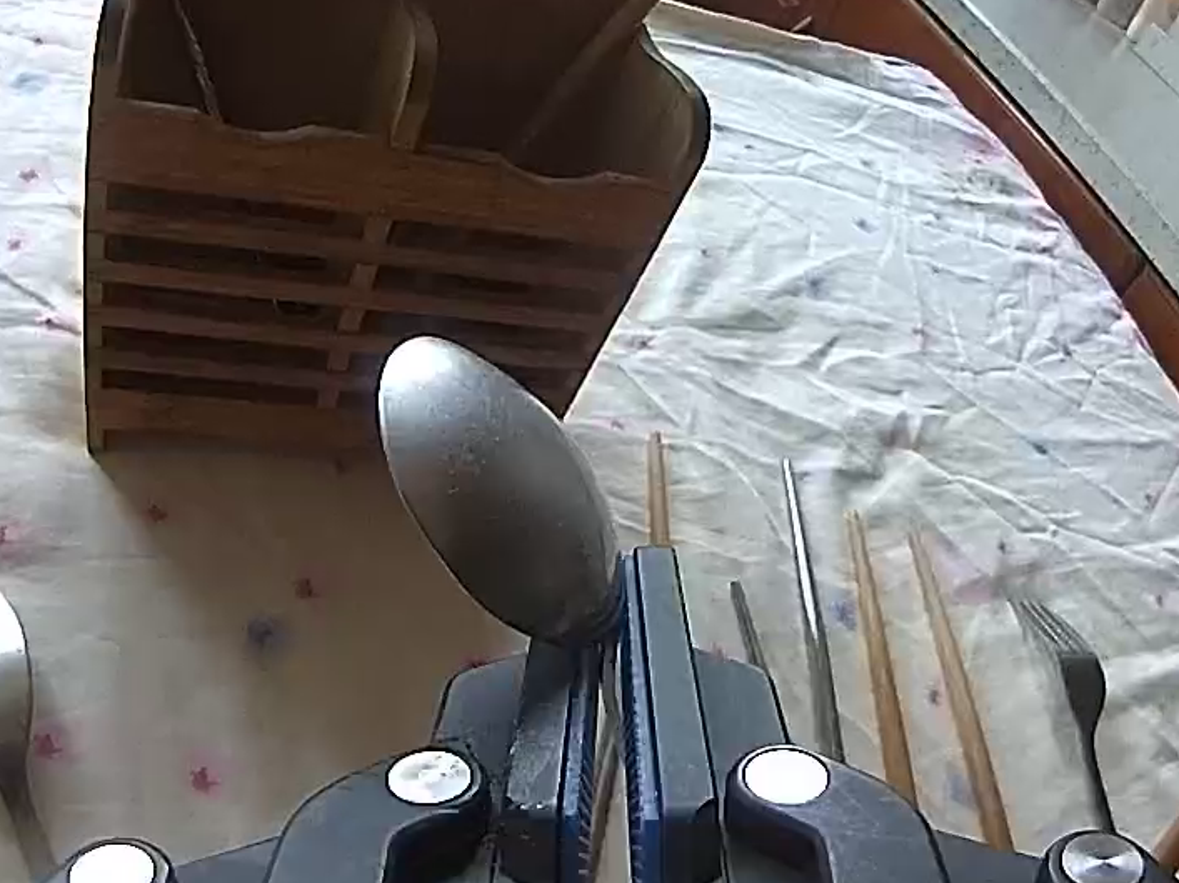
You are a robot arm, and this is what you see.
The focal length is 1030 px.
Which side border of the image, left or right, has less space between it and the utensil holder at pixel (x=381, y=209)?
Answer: left
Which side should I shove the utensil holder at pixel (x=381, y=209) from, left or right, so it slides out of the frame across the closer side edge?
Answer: right
